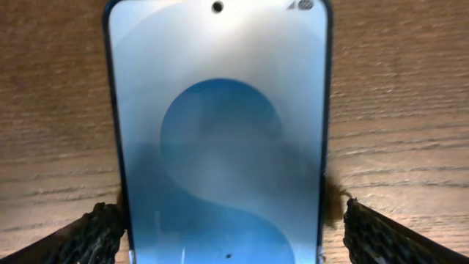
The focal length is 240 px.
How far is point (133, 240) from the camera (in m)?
0.100
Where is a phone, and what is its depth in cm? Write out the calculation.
Pixel: (218, 62)
Edge pixels: (115, 132), (327, 132)
Apparent size = 327 − 115 = 212 px
Real size ≈ 8.3 cm
Distance from the camera = focal length × real size ÷ apparent size = 240 × 8.3 ÷ 212 = 9.4 cm
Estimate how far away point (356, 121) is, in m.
0.094
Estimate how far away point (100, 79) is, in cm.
8.9
